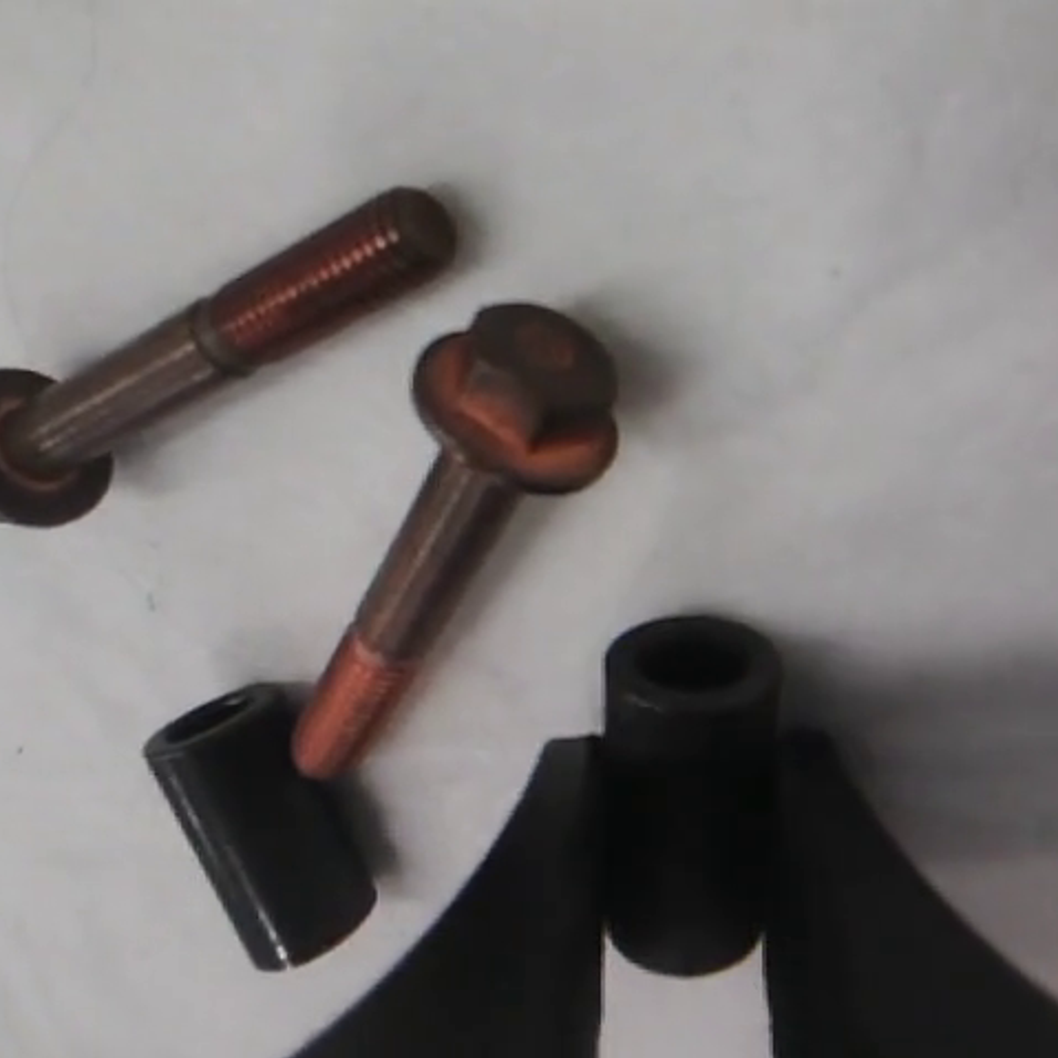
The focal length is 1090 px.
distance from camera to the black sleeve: 10.1 cm
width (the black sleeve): 1.6 cm
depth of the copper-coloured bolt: 10.1 cm
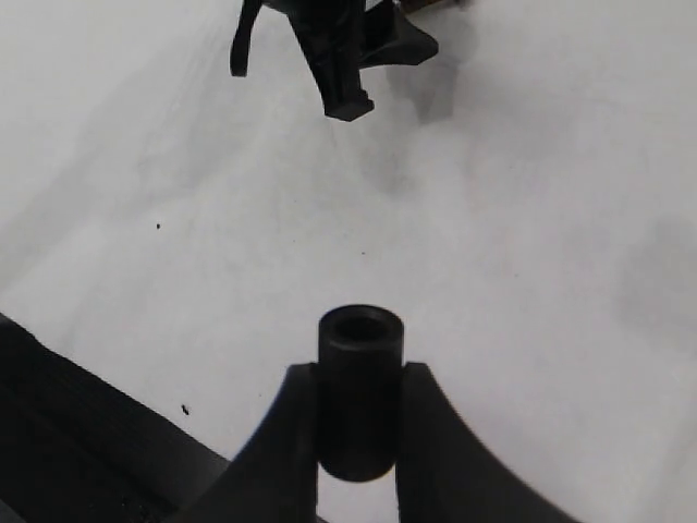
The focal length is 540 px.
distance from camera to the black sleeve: 10.2 cm
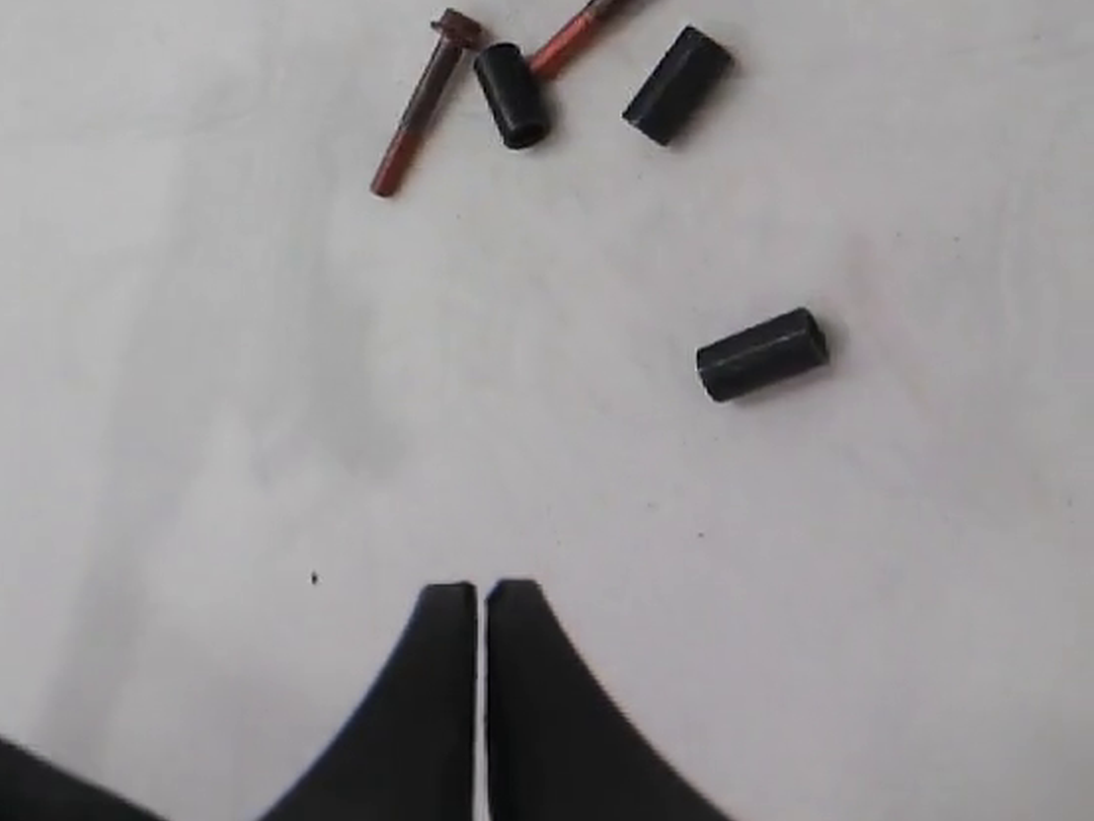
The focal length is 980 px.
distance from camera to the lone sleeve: 27.9 cm
